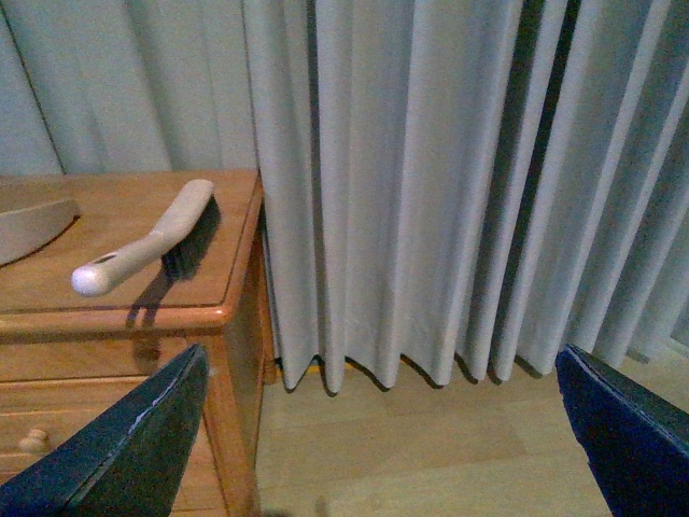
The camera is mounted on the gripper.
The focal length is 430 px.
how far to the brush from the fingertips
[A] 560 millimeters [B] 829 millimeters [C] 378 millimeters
[C]
